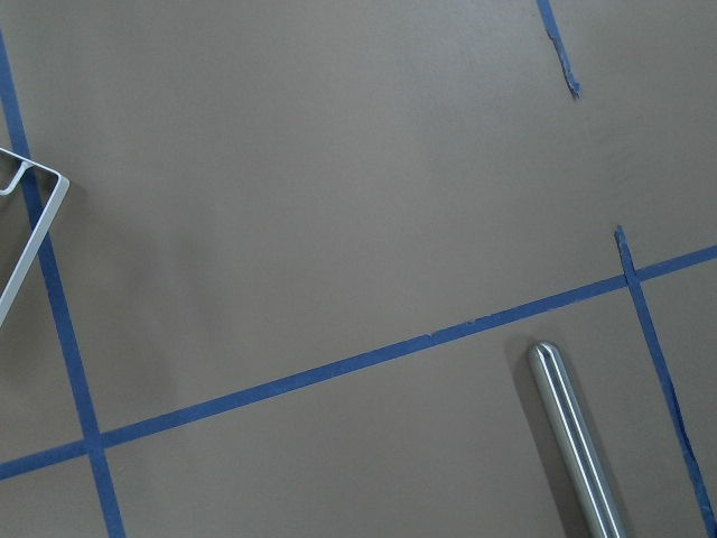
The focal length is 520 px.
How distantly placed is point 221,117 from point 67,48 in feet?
0.38

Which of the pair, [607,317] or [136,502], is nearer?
[136,502]

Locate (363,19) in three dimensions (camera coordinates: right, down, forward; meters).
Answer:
(0.003, -0.191, 0.393)

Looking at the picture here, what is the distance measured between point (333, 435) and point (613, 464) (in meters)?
0.21

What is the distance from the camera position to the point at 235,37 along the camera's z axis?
0.38 meters

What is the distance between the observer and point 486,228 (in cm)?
38.9

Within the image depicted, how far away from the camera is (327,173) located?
1.235ft

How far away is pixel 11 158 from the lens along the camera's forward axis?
34.7cm

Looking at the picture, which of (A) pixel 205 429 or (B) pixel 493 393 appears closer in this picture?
(A) pixel 205 429

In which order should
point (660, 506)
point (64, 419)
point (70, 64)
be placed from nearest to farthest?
point (64, 419) → point (70, 64) → point (660, 506)

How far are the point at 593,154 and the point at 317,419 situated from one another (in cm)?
29.1

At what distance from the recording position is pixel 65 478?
1.088ft

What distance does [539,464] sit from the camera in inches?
14.75

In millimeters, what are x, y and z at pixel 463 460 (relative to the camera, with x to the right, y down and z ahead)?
(73, 133, 367)

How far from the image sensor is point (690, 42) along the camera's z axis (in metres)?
0.43

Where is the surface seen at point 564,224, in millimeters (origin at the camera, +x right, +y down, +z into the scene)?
(156, -36, 398)

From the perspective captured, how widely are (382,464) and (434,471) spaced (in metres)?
0.04

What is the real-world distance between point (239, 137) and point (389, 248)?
133mm

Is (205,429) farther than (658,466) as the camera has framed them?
No

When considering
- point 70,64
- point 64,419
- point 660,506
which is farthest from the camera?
point 660,506

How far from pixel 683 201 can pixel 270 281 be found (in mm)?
331

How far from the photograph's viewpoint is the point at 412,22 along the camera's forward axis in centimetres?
39.8

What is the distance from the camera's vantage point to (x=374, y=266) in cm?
37.4
